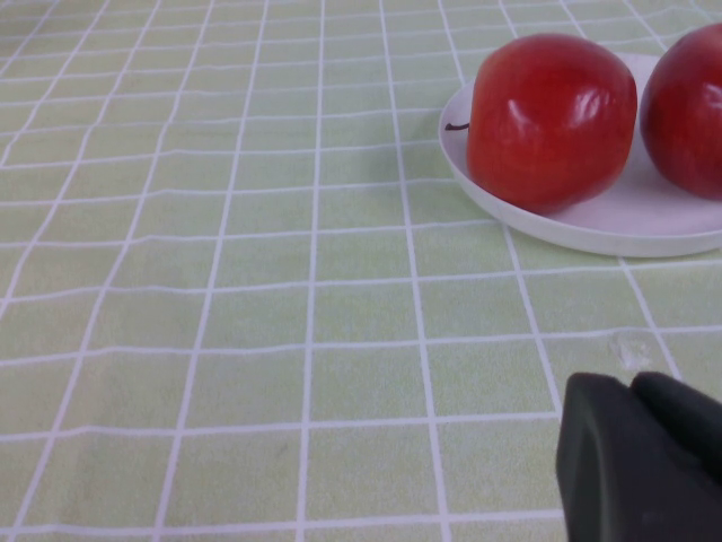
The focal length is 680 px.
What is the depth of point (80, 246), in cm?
35.2
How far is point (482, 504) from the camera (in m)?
0.235
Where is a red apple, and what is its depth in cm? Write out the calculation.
Position in the image: (680, 112)
Edges: (680, 38), (680, 186)
Apparent span = 186 − 38 = 148 px
Actual span ≈ 7.0 cm
Distance = focal length × actual span / apparent span = 680 × 7.0 / 148 = 32.2 cm
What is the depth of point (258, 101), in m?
0.457
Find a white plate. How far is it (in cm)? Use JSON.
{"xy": [643, 217], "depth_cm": 34.0}
